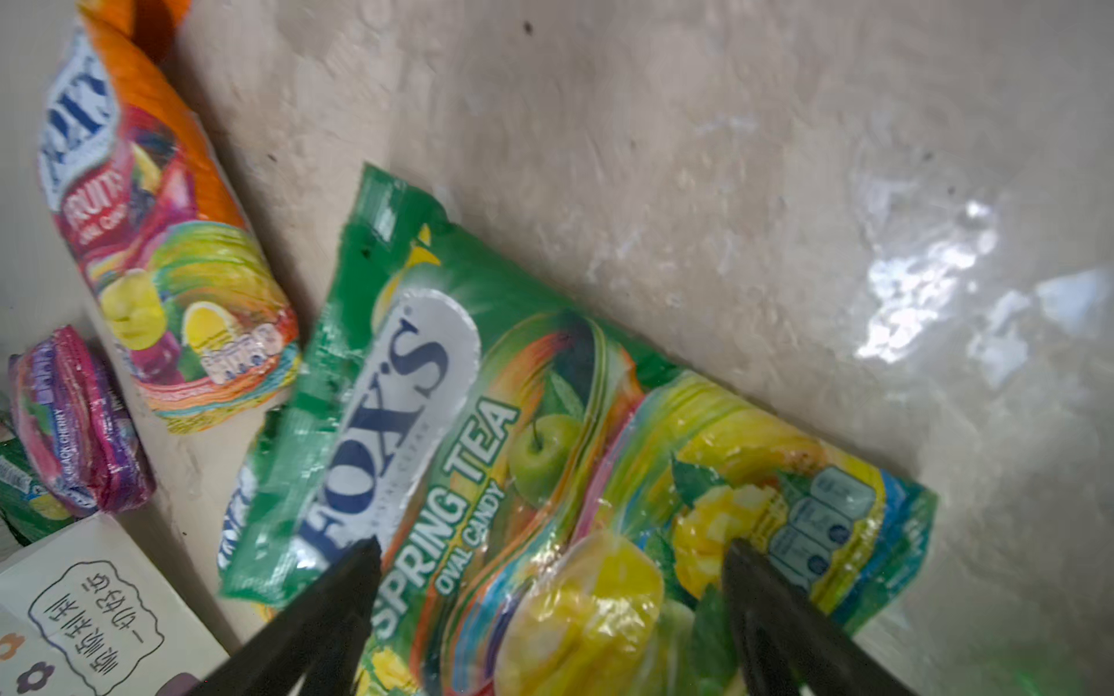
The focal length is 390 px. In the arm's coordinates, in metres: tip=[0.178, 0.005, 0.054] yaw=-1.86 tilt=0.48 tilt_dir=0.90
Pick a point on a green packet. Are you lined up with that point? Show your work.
Green packet: pixel (554, 474)
Spot straight below the gripper: (556, 550)
Offset right in the picture ≈ -0.003 m
Offset up in the picture ≈ 0.016 m
Picture right, in the arm's axes = (cos(yaw), sin(yaw)) = (cos(-1.86), sin(-1.86)) = (-0.285, -0.958)
Picture up, in the arm's axes = (-sin(yaw), cos(yaw)) = (0.958, -0.285)
Move = offset right × picture right + offset up × picture up = -0.003 × (-0.285, -0.958) + 0.016 × (0.958, -0.285) = (0.016, -0.002) m
Goal = tip + move = (0.178, 0.005) + (0.016, -0.002) = (0.194, 0.003) m
Length of the move = √(0.016² + (-0.002)²) = 0.016 m
Lined up (within 0.02 m)? 0.016 < 0.02, so yes
